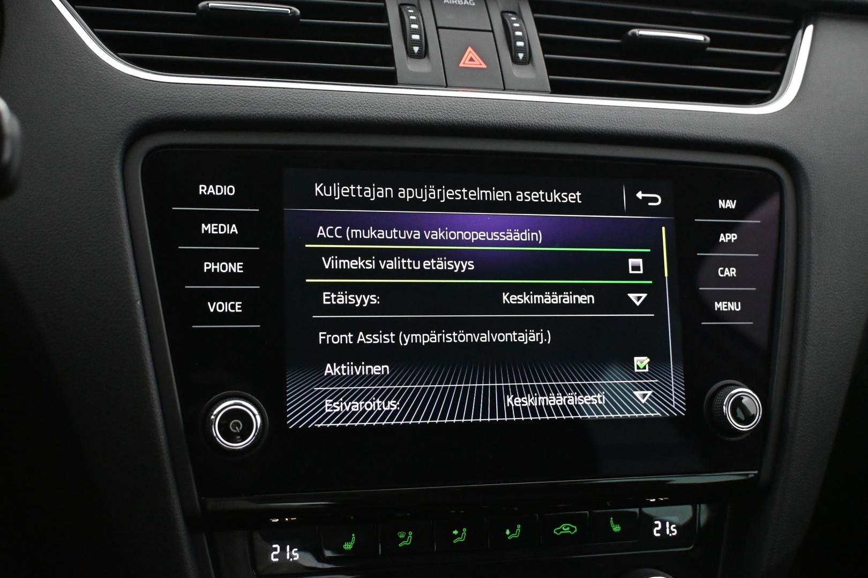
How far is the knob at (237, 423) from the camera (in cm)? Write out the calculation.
Edge pixels: (206, 423), (262, 423)
Real span ≈ 2.1 cm
Apparent span = 262 - 206 = 56 px
Focal length ≈ 1010 px
Depth = focal length · real span / apparent span = 1010 · 2.1 / 56 = 37.9 cm
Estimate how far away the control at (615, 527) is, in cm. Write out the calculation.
Edge pixels: (592, 525), (639, 525)
Real span ≈ 2.1 cm
Apparent span = 639 - 592 = 47 px
Depth = focal length · real span / apparent span = 1010 · 2.1 / 47 = 45.1 cm
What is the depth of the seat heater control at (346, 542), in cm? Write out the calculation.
Edge pixels: (321, 542), (377, 539)
Real span ≈ 2.3 cm
Apparent span = √((377 - 321)² + (542 - 539)²) = 56 px
Depth = focal length · real span / apparent span = 1010 · 2.3 / 56 = 41.5 cm
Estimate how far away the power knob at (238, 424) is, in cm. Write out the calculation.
Edge pixels: (208, 421), (261, 421)
Real span ≈ 2.0 cm
Apparent span = 261 - 208 = 53 px
Depth = focal length · real span / apparent span = 1010 · 2.0 / 53 = 38.1 cm
